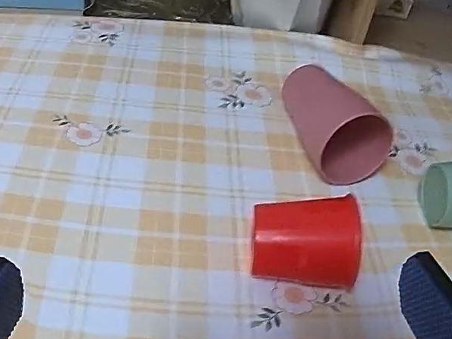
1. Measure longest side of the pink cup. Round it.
0.12 metres.
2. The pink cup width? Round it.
0.07 metres.
